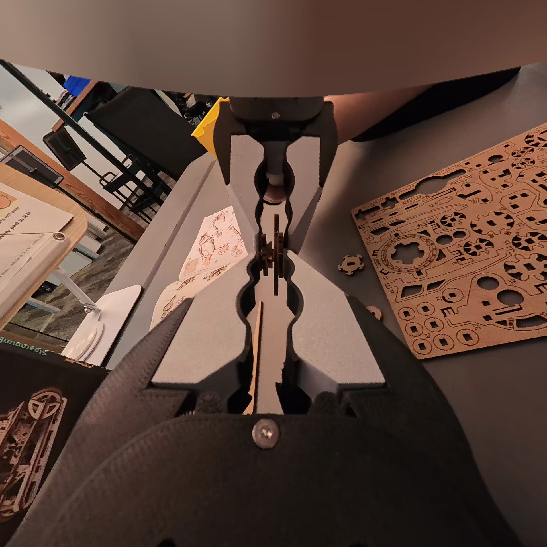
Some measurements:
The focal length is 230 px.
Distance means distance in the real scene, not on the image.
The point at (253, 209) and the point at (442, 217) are 0.160 metres apart.
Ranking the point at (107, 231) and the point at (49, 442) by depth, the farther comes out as the point at (107, 231).
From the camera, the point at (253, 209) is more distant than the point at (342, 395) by 0.098 metres.
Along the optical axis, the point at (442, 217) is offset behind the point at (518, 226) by 0.033 metres.
